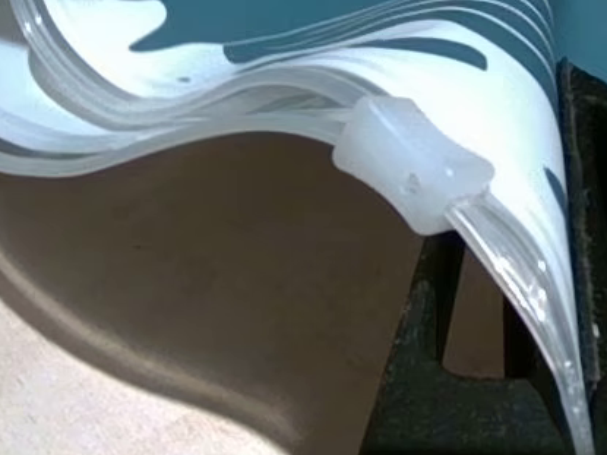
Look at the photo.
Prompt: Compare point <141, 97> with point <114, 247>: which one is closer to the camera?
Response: point <141, 97>

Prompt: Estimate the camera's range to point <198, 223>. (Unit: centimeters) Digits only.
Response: 20.1

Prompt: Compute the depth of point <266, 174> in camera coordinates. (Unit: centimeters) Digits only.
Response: 20.6

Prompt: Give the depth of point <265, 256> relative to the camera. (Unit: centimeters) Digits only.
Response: 19.9

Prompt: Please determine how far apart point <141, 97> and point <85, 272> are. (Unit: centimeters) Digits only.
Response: 7.7

